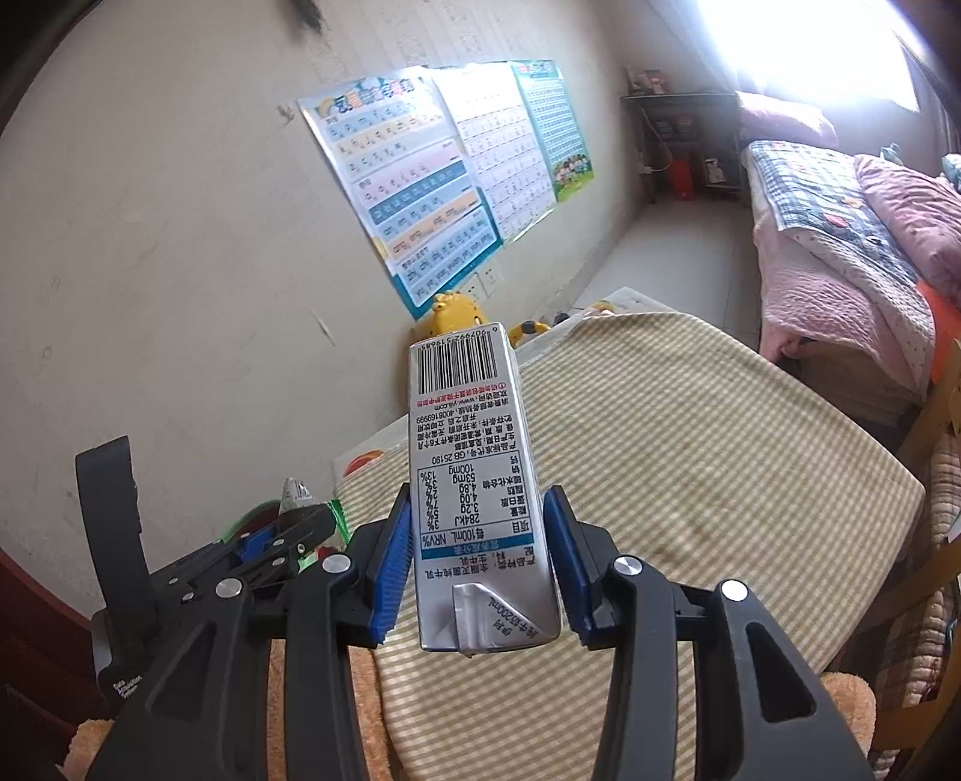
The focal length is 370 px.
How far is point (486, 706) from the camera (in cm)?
22.4
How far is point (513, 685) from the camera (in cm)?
23.1
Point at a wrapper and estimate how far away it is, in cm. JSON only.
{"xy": [298, 493], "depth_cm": 20.5}
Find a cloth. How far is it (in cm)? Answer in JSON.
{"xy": [721, 451], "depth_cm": 30.4}
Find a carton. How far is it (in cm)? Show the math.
Pixel: (475, 481)
Edges: (411, 495), (536, 484)
Size in pixels = sqrt((536 - 411)^2 + (495 - 484)^2) = 125 px
Actual size ≈ 3.9 cm
Distance = focal length * actual size / size in pixels = 370 * 3.9 / 125 = 11.5 cm
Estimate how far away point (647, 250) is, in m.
1.520
